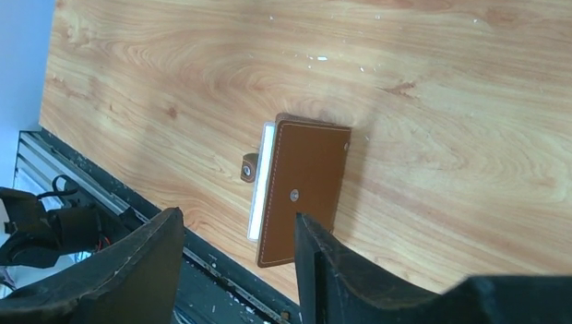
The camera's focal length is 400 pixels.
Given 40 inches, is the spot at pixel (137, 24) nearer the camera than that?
yes
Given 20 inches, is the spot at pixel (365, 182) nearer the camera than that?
yes
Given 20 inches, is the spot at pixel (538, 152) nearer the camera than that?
yes
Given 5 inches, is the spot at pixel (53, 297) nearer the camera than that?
yes
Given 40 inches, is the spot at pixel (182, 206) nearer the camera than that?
yes
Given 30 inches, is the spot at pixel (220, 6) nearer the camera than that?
yes
